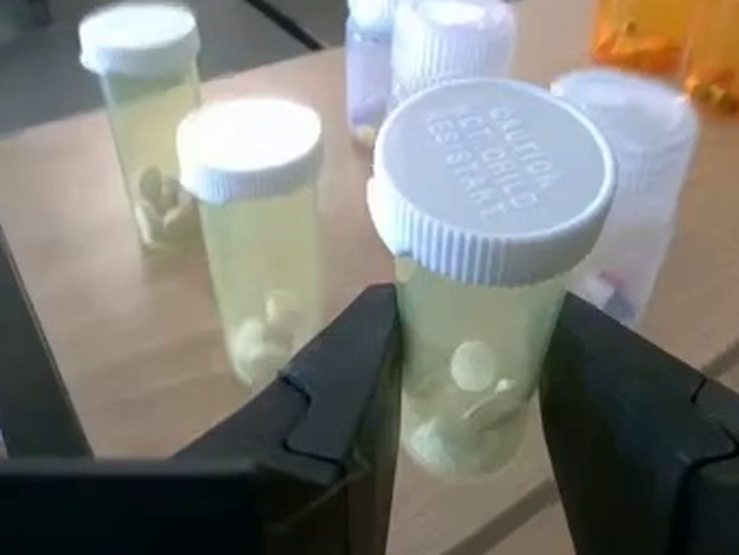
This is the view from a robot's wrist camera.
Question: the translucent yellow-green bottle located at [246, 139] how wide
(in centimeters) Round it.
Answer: Somewhere near 2cm.

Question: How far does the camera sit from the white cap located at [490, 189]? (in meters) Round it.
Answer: The white cap located at [490, 189] sits about 0.07m away.

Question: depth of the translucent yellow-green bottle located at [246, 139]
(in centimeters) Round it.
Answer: Roughly 13cm from the viewpoint.

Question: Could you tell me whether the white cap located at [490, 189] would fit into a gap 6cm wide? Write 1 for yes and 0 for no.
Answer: 1

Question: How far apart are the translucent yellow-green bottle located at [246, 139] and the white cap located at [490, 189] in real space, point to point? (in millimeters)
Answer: It's about 68mm.

